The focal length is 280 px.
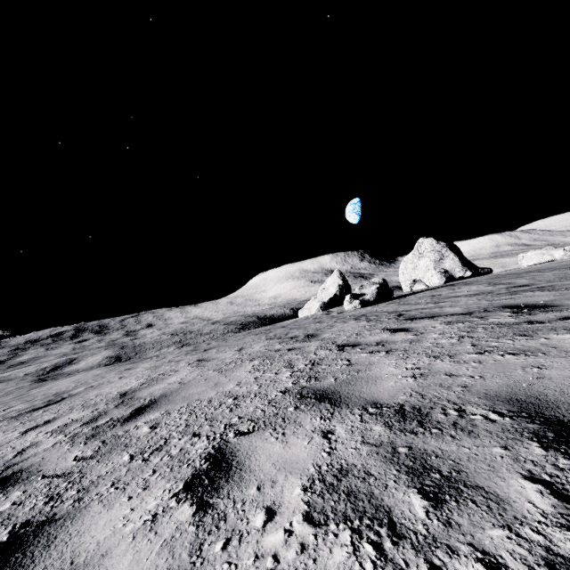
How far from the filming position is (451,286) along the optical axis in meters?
14.4

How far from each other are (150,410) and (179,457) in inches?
68.4

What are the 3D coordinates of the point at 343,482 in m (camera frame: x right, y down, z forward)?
(0.28, 0.96, 1.39)

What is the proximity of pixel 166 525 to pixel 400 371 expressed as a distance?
222 centimetres

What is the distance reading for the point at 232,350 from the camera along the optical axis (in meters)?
7.64

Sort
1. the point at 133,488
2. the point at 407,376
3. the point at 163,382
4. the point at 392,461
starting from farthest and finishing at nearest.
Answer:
the point at 163,382 > the point at 407,376 > the point at 133,488 > the point at 392,461

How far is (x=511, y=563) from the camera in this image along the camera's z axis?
0.85 m

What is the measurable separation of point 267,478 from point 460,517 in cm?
92

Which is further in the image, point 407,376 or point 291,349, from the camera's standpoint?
point 291,349

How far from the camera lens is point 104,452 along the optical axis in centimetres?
249

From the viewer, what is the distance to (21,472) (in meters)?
2.47

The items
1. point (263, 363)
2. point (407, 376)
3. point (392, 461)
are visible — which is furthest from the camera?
point (263, 363)

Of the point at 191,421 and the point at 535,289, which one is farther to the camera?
the point at 535,289

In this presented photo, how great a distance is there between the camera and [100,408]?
4.39 m

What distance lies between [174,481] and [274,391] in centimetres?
144

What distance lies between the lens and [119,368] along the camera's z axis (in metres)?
10.7

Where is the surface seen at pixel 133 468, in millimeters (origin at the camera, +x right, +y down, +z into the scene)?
(-1104, 1337, 2072)

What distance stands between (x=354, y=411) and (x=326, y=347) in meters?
2.85

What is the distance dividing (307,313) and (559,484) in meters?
32.4

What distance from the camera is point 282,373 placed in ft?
12.5

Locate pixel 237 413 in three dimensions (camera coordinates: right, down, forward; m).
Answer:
(-0.45, 1.21, 2.68)

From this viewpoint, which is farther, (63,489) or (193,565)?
(63,489)

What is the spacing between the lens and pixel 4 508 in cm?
191
